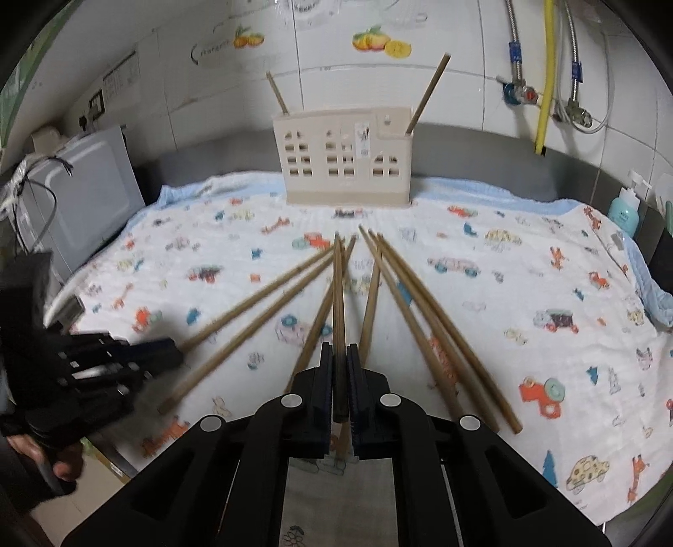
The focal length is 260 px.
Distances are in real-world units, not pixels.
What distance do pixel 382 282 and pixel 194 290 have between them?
7.90 inches

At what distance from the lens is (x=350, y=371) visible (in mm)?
98

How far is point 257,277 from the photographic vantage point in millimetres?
261

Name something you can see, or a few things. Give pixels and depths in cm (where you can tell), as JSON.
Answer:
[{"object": "microwave", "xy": [88, 197]}, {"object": "holder", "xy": [345, 160], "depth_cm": 32.2}]

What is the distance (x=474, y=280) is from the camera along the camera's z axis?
0.23 meters

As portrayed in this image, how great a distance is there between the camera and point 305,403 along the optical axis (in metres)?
0.08

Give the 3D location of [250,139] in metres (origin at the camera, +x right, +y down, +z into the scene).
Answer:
(-0.166, -0.283, 0.425)

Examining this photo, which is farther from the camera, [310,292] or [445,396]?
[310,292]

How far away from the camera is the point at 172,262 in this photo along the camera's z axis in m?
0.30

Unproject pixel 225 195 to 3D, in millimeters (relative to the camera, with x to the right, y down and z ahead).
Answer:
(-220, -181, 462)

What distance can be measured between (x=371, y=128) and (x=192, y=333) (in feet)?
1.02

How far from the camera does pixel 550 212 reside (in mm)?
337

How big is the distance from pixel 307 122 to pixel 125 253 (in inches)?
15.00

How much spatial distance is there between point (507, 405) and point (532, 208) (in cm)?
38.5

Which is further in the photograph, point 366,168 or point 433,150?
point 433,150

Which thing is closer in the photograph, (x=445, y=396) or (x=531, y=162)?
(x=445, y=396)

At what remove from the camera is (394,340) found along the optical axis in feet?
0.63

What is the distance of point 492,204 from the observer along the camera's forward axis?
0.36 m
